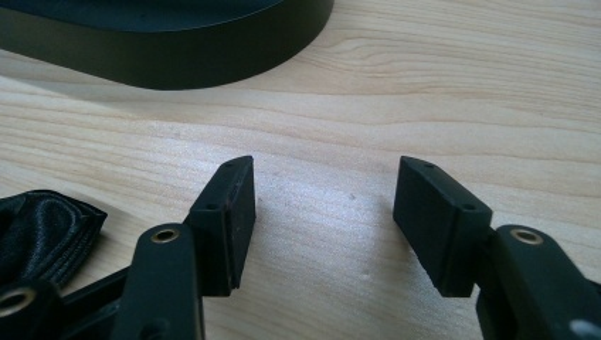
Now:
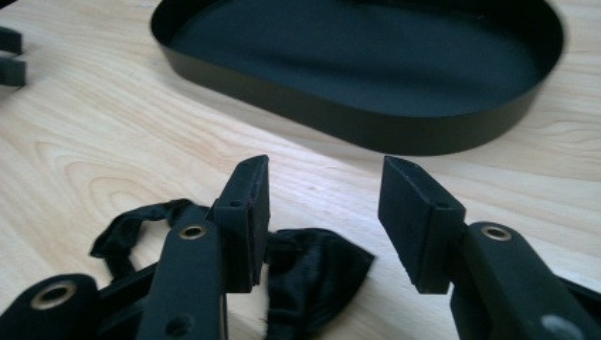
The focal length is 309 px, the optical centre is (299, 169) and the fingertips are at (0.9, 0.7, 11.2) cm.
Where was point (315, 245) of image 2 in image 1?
[20, 213]
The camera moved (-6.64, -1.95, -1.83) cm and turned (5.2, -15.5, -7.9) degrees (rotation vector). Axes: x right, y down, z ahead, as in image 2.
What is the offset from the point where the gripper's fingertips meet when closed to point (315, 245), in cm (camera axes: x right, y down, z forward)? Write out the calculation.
Same point in image 1: (20, 213)
Lens distortion: small
Without the rotation = (20, 213) rotated by (-5.2, 15.5, 7.9) degrees = (138, 204)
Disparity in x = 138 - 315 = -177 px
Pixels from centre = 138 - 299 = -161 px
Depth = (focal length * move right - pixels from centre * move ahead) / disparity = (309 * (-6.64) - (-161) * (-1.83)) / (-177) = (-2051.76 - 294.63) / (-177) = -2346.39 / (-177) = 13.3 cm
Right of the camera = (x - centre x) * depth / focal length = (315 - 299) * 13.3 / 309 = 0.7 cm
Down from the camera = (y - centre y) * depth / focal length = (245 - 169) * 13.3 / 309 = 3.3 cm
Offset = (right, down, depth) - fingertips = (0.7, 3.3, 13.3) - (0.9, 0.7, 11.2) = (-0.2, 2.6, 2.1) cm
Would closing now pinch that exact spot? no
